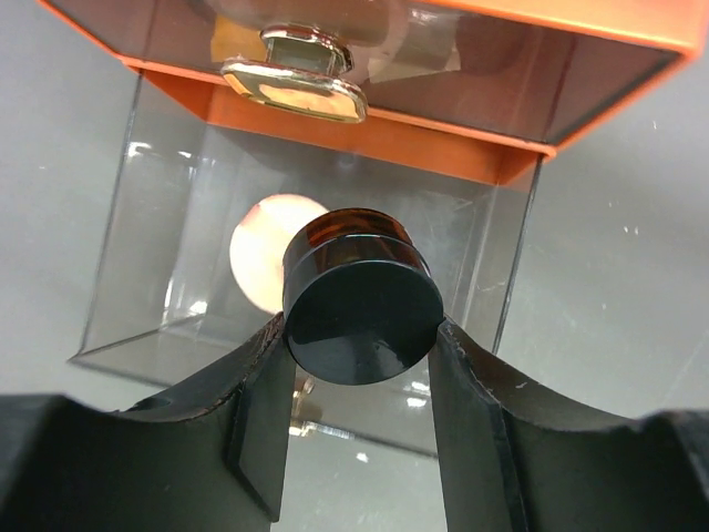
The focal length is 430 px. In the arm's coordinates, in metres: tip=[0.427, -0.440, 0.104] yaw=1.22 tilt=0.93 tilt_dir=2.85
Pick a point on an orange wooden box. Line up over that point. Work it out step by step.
Orange wooden box: pixel (479, 85)
Going straight down, the gripper lands at: (362, 322)
Error right in the image ≈ 0.034 m
Error up in the image ≈ 0.066 m
Image right, in the arm's axes = (cos(yaw), sin(yaw)) = (cos(1.22), sin(1.22)) = (0.344, 0.939)
Image up, in the arm's axes = (-sin(yaw), cos(yaw)) = (-0.939, 0.344)
Move = error right · image right + error up · image up = 0.034 · (0.344, 0.939) + 0.066 · (-0.939, 0.344) = (-0.050, 0.055) m
Target = tip + move = (0.427, -0.440) + (-0.050, 0.055) = (0.377, -0.385) m
Distance to move = √((-0.050)² + 0.055²) = 0.074 m
Lined up to begin with (within 0.02 m)? 0.074 ≥ 0.02, so no
